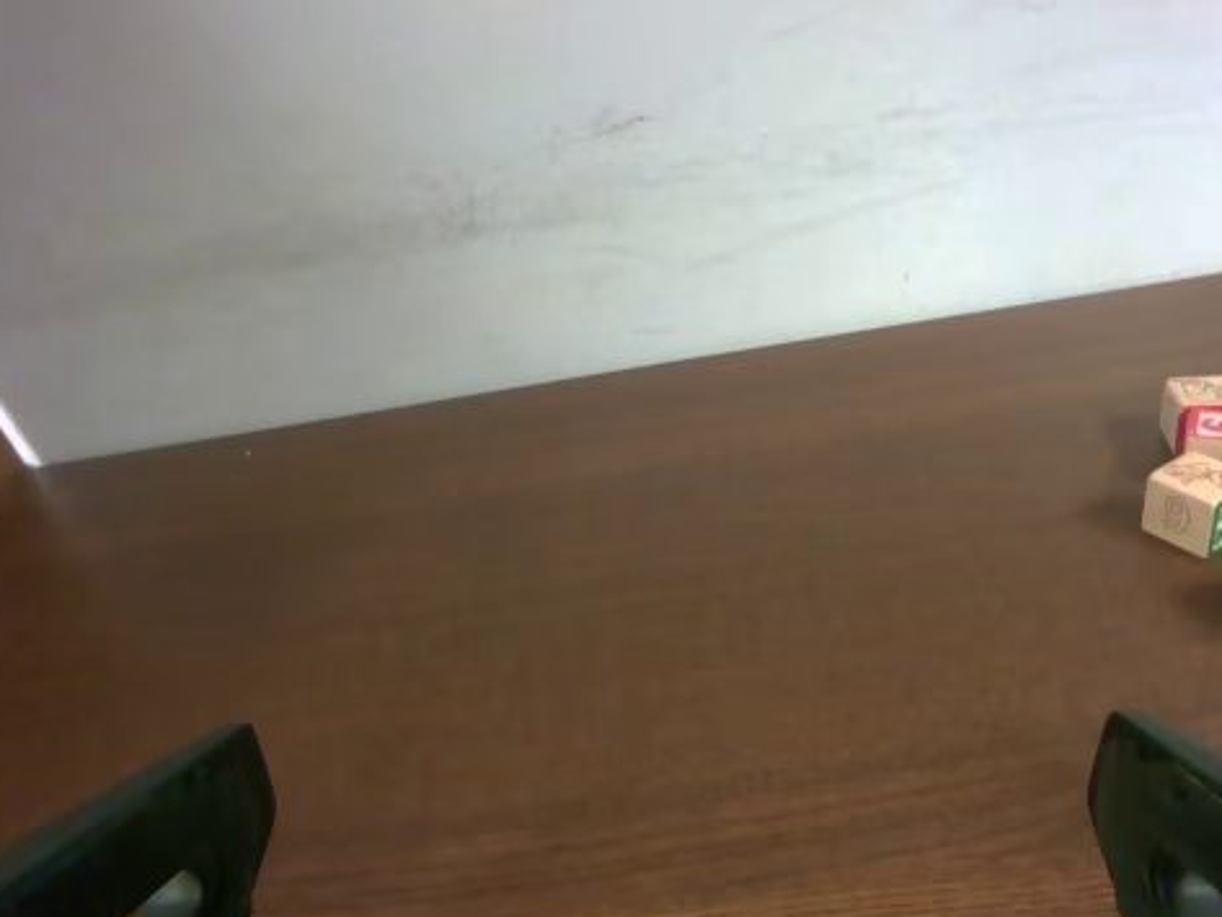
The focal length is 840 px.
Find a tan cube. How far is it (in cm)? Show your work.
Position in the image: (1205, 492)
Opposite edges: (1184, 548), (1214, 460)
Size in the image = √((1214 − 1184)² + (548 − 460)²) = 93 px
True size ≈ 4.0 cm
Depth = focal length × true size / size in the image = 840 × 4.0 / 93 = 36.1 cm
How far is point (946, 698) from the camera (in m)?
0.317
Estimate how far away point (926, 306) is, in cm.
62.9
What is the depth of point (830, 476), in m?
0.461
